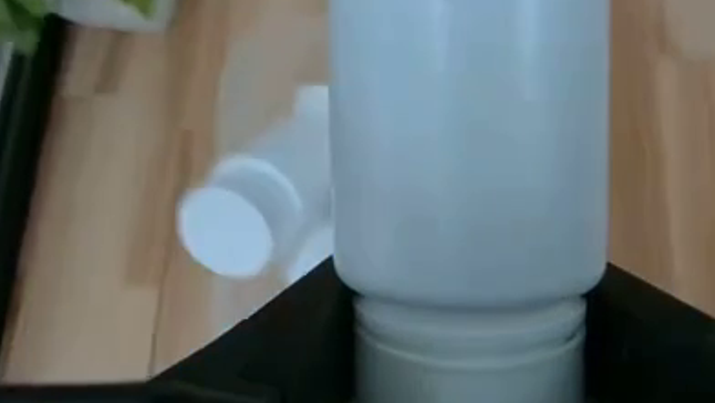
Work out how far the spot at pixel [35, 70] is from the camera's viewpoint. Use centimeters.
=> 37.9 centimeters
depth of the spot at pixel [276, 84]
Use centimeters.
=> 34.2 centimeters
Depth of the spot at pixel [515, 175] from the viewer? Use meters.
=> 0.068 meters
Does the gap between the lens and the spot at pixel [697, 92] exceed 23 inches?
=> No
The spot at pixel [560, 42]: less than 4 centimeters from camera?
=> No
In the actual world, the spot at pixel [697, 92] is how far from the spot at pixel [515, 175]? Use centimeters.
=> 25.8 centimeters
